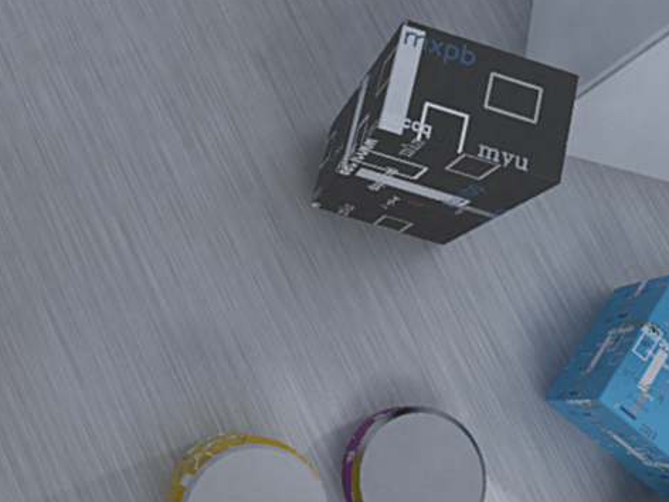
<question>Estimate the distance from the camera to the can located at 414,478.</question>
<answer>0.537 metres.</answer>
<question>Need the closer of the box located at 445,136 and the spot at pixel 328,471 to the camera.</question>
<answer>Pretty sure it's the box located at 445,136.</answer>
<question>If you stretched a string from the can located at 414,478 straight to the box located at 445,136, how long would it be?</question>
<answer>Best guess: 0.220 metres.</answer>
<question>How much extra distance from the camera does the spot at pixel 329,146 have compared with the spot at pixel 274,501?</question>
<answer>The spot at pixel 329,146 sits 0.136 metres further back.</answer>
<question>is the spot at pixel 363,101 behind the spot at pixel 355,65 depth-wise
Write 1 for yes and 0 for no.</question>
<answer>0</answer>
<question>Camera distance of the spot at pixel 447,237?</question>
<answer>Maybe 0.582 metres.</answer>
